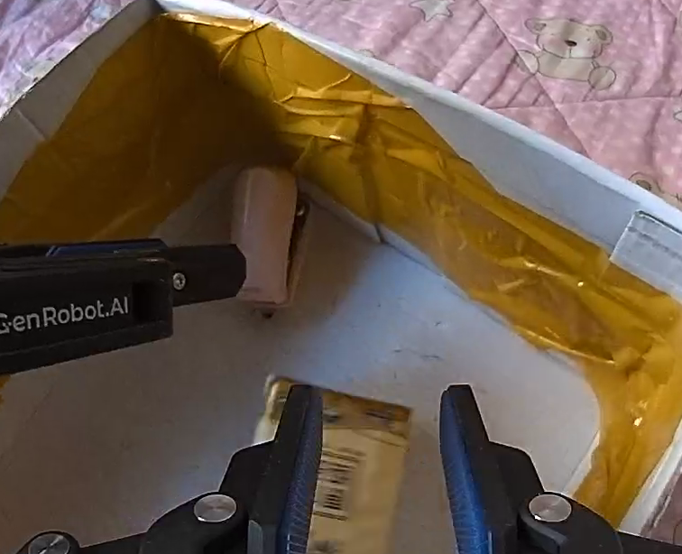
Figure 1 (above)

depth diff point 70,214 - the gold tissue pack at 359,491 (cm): 3
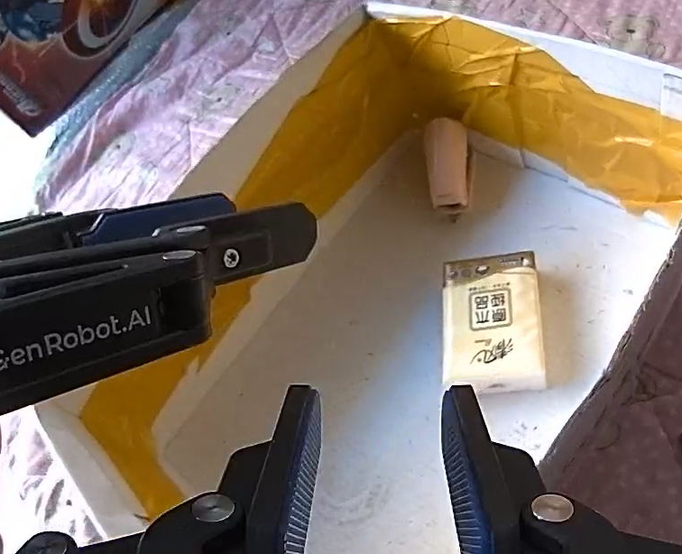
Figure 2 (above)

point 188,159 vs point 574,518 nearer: point 574,518
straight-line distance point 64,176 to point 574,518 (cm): 64
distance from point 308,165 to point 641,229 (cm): 21
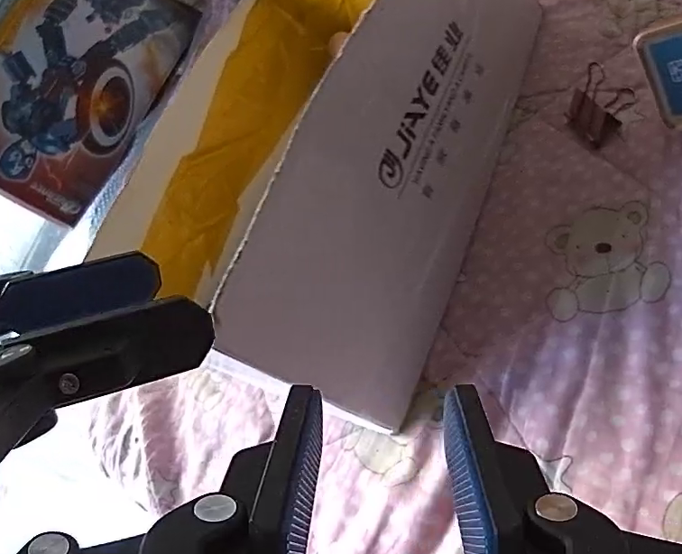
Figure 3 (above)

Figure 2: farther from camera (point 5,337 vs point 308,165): point 308,165
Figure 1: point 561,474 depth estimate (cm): 20
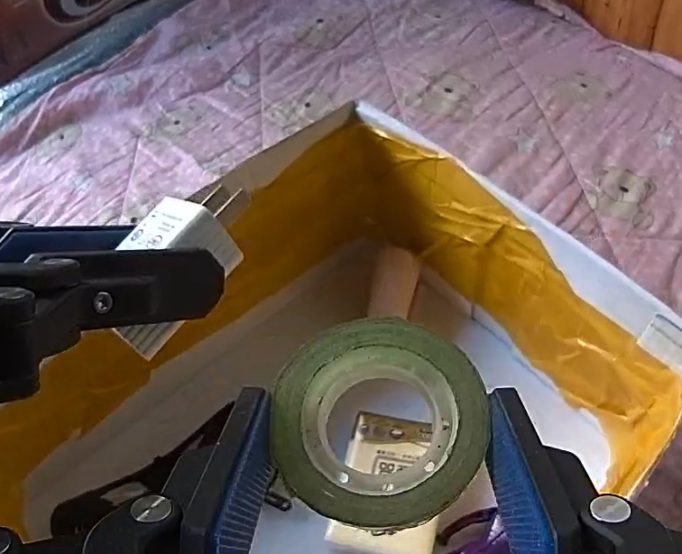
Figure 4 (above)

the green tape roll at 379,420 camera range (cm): 29
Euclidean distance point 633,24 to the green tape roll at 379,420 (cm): 49
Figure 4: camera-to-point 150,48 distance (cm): 56
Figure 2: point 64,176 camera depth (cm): 58
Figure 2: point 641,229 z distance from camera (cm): 30
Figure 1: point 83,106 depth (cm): 20
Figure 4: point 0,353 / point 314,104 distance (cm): 44
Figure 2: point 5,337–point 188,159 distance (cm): 45
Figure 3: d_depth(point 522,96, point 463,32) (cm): 5
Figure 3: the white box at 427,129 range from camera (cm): 26
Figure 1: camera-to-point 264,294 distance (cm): 23
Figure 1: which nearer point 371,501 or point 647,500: point 647,500
